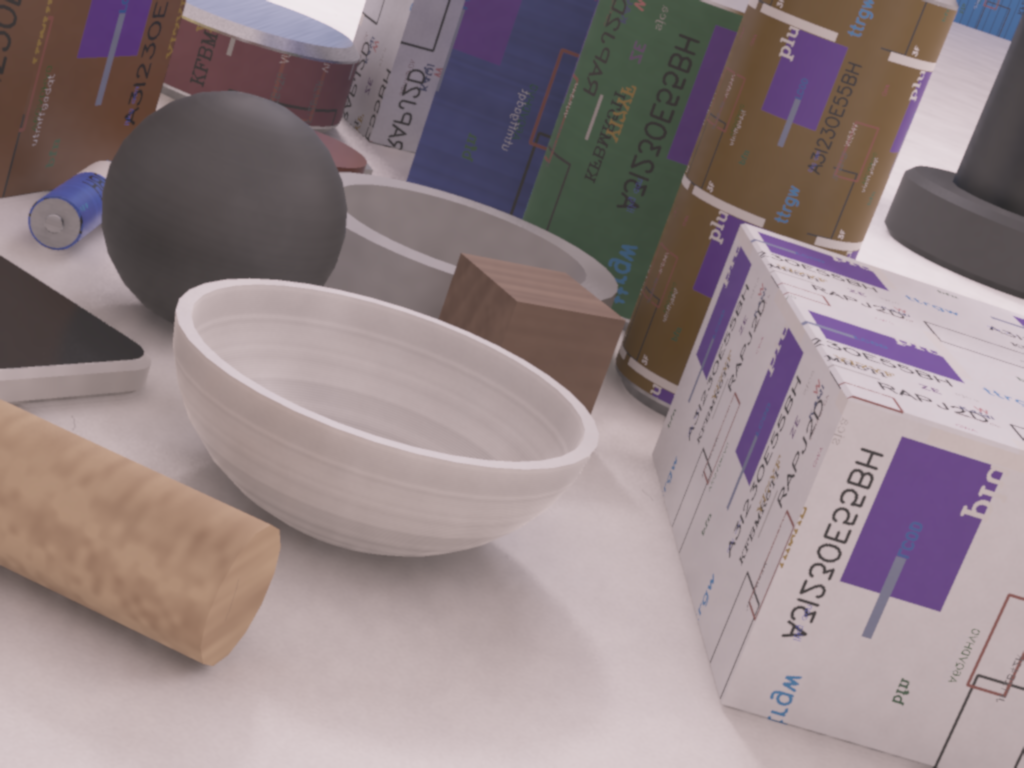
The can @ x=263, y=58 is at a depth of 66.8 centimetres.
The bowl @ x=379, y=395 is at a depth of 40.5 centimetres.
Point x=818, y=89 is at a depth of 47.7 centimetres.
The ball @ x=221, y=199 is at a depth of 41.4 centimetres.
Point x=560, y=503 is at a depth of 42.1 centimetres.
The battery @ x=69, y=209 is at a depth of 46.6 centimetres.
